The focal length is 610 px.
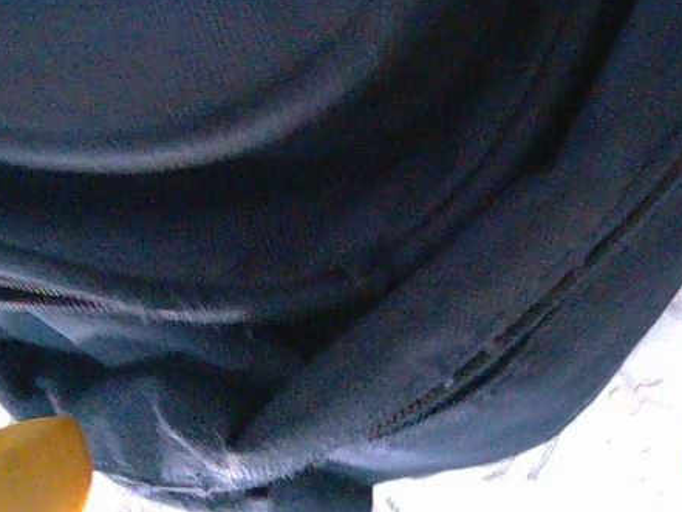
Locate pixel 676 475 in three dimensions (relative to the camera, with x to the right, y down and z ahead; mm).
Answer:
(86, 56, 152)

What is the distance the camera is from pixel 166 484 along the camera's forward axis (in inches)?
4.87

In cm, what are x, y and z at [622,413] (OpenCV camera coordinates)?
(7.5, 4.2, 15.8)

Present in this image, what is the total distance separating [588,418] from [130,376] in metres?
0.119

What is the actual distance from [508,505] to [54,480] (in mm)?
139

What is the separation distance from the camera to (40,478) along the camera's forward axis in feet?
0.288

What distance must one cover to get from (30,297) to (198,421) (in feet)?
0.135

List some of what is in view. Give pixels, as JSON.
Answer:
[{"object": "backpack", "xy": [350, 153]}]

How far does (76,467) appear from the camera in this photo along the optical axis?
0.319ft

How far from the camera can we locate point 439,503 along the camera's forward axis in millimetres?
203

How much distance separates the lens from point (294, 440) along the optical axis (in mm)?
104

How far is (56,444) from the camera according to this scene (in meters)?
0.091

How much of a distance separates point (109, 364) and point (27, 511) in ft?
0.154

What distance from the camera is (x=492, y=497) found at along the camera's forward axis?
189mm

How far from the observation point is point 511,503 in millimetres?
185
